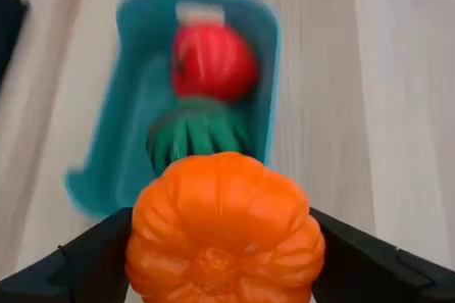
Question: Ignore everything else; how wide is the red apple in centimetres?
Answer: About 5.2 cm

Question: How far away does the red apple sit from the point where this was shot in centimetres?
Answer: About 20.1 cm

